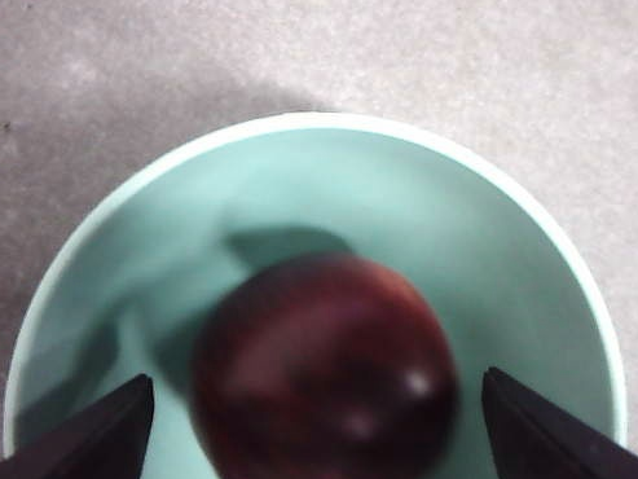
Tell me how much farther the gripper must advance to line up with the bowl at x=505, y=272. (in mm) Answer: For the fingertips to be even with the bowl at x=505, y=272, the arm must advance 24 mm.
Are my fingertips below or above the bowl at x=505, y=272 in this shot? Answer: In the shot, the fingertips are below the bowl at x=505, y=272.
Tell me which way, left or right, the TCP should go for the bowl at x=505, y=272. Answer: In this image, the bowl at x=505, y=272 sits on the gripper's right.
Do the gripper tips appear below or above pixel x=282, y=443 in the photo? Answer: In the photo, the gripper tips are above pixel x=282, y=443.
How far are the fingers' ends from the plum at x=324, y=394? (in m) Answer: The straight-line distance between the gripper tips and the plum at x=324, y=394 is 0.012 m.
